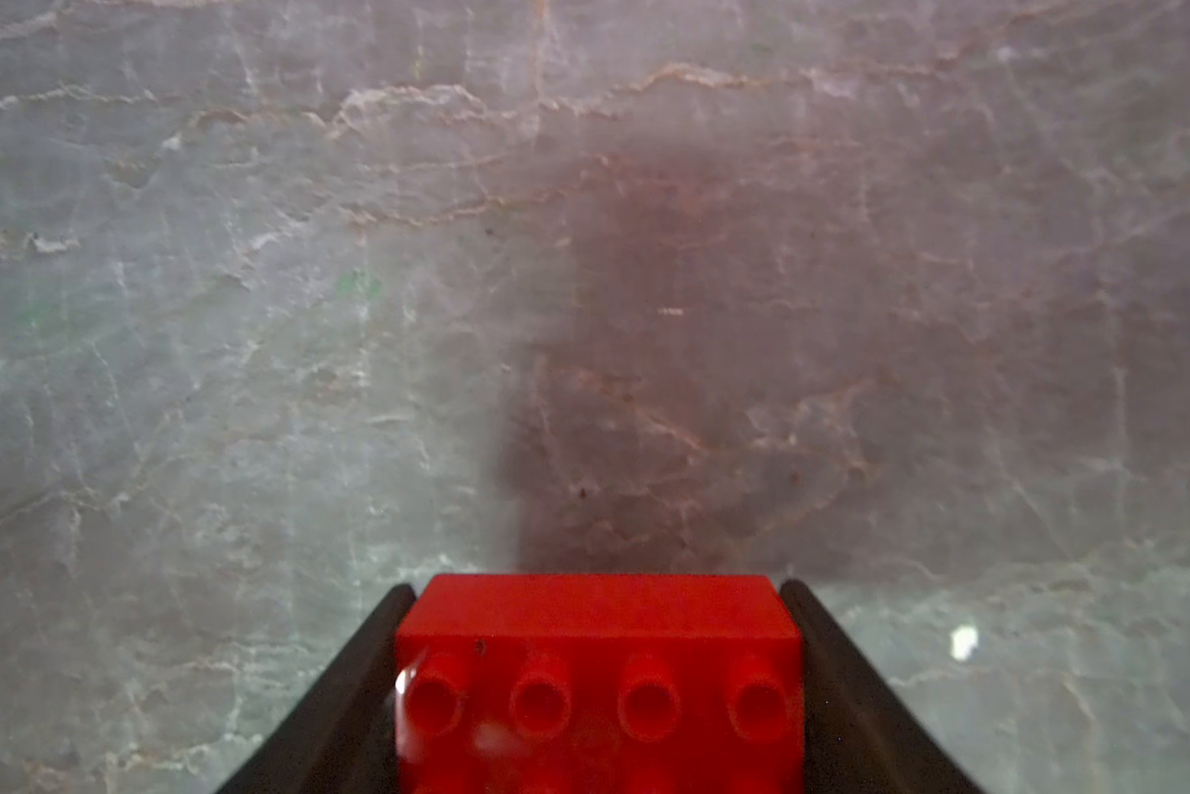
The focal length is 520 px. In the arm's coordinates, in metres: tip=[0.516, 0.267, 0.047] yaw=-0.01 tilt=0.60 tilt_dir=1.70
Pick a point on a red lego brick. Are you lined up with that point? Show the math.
Red lego brick: at (598, 671)
Spot straight below the gripper: (602, 618)
Offset right in the picture ≈ 0.002 m
Offset up in the picture ≈ 0.002 m
Picture right, in the arm's axes = (cos(yaw), sin(yaw)) = (cos(-0.01), sin(-0.01)) = (1.000, -0.010)
Picture up, in the arm's axes = (-sin(yaw), cos(yaw)) = (0.010, 1.000)
Move = offset right * picture right + offset up * picture up = 0.002 * (1.000, -0.010) + 0.002 * (0.010, 1.000) = (0.002, 0.002) m
New position = tip + move = (0.516, 0.267) + (0.002, 0.002) = (0.518, 0.269) m
Length of the move = sqrt(0.002^2 + 0.002^2) = 0.003 m
Lined up (within 0.02 m)? 0.003 < 0.02, so yes
